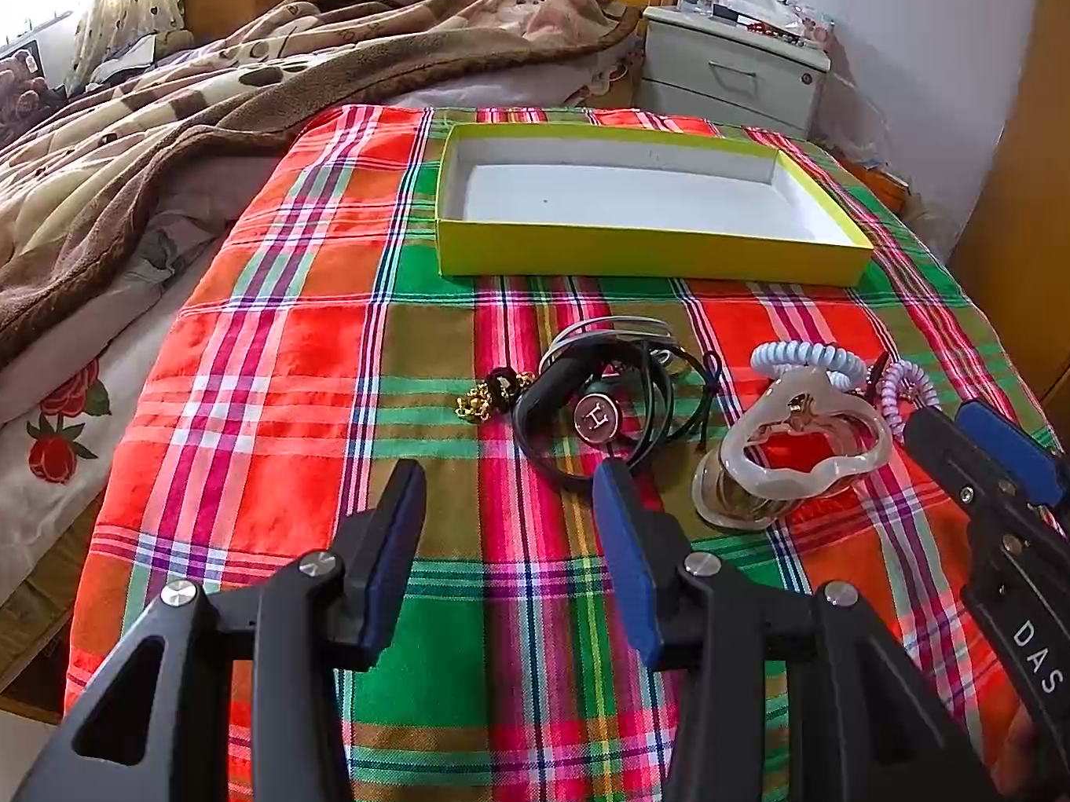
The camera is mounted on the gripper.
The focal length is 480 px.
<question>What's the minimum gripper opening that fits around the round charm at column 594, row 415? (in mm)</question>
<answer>19 millimeters</answer>
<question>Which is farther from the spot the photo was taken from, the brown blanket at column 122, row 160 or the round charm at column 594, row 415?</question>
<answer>The brown blanket</answer>
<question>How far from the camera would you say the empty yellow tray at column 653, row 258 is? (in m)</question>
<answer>0.248 meters</answer>
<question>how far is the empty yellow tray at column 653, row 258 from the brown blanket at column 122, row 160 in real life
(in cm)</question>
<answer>67.7 centimeters</answer>
